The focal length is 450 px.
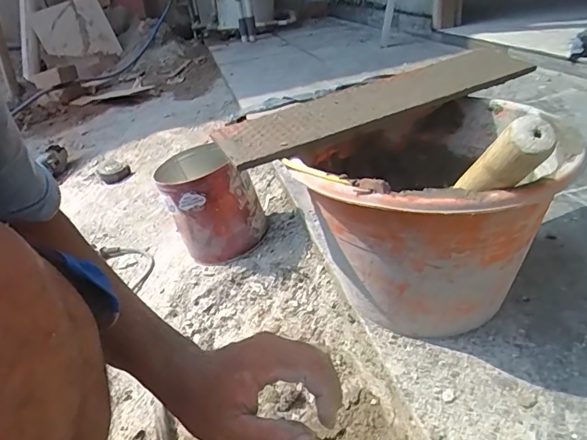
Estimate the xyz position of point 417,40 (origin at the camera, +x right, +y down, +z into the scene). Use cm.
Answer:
(55.0, -80.0, 198.5)

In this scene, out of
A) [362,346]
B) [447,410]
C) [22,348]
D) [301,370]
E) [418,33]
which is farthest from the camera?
[418,33]

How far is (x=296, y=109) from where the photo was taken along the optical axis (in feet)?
1.722

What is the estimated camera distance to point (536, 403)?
0.400 metres

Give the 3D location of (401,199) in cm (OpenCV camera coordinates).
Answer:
(8.6, -1.6, 35.7)

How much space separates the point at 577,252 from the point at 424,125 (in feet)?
0.849

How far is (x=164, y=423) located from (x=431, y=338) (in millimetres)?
321

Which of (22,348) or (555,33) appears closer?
(22,348)

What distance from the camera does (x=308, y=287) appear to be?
26.65 inches

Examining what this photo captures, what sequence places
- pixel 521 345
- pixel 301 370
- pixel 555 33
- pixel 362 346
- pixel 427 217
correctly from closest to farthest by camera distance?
1. pixel 301 370
2. pixel 427 217
3. pixel 521 345
4. pixel 362 346
5. pixel 555 33

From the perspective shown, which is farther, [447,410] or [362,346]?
[362,346]

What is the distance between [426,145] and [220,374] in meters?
0.415

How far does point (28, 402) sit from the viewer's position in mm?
142

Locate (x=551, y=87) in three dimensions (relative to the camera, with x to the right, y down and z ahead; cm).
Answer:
(69.0, -35.3, 119.0)

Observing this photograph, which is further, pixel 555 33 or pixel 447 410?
pixel 555 33

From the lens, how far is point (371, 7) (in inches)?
102.55

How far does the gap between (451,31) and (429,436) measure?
5.664ft

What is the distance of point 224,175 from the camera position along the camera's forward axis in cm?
68.9

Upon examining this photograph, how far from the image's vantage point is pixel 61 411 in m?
0.155

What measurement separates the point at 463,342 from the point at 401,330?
64 millimetres

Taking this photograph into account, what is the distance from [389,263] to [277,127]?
0.627 feet

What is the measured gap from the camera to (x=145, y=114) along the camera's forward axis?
1.822 m

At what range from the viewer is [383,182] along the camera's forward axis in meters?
0.362
